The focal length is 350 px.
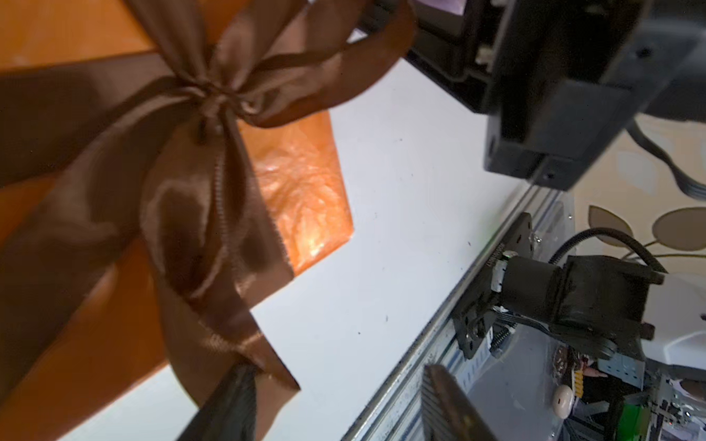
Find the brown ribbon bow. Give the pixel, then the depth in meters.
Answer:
(213, 98), 0.094 meters

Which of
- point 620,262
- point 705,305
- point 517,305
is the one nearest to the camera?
point 705,305

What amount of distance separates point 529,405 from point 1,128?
2.381 ft

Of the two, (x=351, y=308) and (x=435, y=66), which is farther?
(x=351, y=308)

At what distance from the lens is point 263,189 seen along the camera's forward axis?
0.11 meters

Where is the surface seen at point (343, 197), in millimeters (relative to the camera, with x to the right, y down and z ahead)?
(-4, -9, 139)

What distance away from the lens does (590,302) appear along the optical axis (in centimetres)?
36.0

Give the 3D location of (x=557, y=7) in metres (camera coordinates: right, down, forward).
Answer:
(0.059, -0.059, 0.099)

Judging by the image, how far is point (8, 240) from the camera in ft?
0.25

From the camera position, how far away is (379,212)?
0.28 metres

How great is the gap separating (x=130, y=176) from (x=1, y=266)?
0.102 feet

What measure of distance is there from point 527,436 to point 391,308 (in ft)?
1.63

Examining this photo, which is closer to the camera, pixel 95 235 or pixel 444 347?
pixel 95 235

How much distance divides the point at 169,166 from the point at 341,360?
0.731 ft

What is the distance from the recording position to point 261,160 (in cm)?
11.2

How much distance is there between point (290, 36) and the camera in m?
0.10

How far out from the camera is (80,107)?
0.258ft

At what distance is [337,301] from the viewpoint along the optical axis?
0.870 feet
